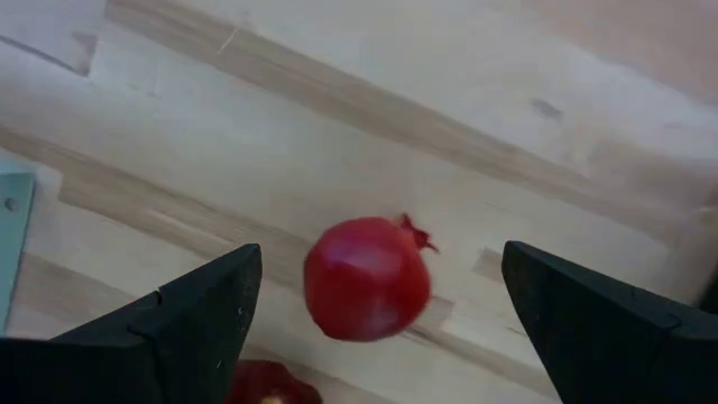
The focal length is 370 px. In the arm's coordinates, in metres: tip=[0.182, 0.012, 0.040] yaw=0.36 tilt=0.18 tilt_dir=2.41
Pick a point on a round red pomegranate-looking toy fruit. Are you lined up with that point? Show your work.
Round red pomegranate-looking toy fruit: at (367, 278)
Where the gripper would land: (391, 246)
Offset right in the image ≈ -0.008 m
Offset up in the image ≈ -0.009 m
Image right, in the arm's axes = (cos(yaw), sin(yaw)) = (cos(0.36), sin(0.36)) = (0.936, 0.352)
Image up, in the arm's axes = (-sin(yaw), cos(yaw)) = (-0.352, 0.936)
Move = offset right · image right + offset up · image up = -0.008 · (0.936, 0.352) + (-0.009) · (-0.352, 0.936) = (-0.004, -0.011) m
New position = tip + move = (0.182, 0.012) + (-0.004, -0.011) = (0.178, 0.001) m
Length of the move = √((-0.004)² + (-0.011)²) = 0.012 m
Lined up (within 0.02 m)? 0.012 < 0.02, so yes
